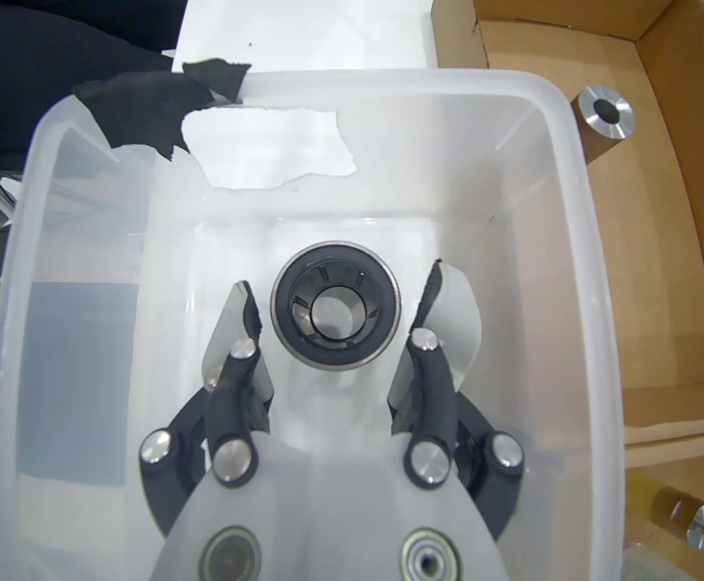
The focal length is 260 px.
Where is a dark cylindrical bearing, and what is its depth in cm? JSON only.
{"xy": [336, 299], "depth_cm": 17.4}
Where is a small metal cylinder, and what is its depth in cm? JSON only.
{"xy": [605, 115], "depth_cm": 13.8}
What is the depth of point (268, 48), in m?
0.21
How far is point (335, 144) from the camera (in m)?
0.20
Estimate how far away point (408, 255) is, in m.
0.18
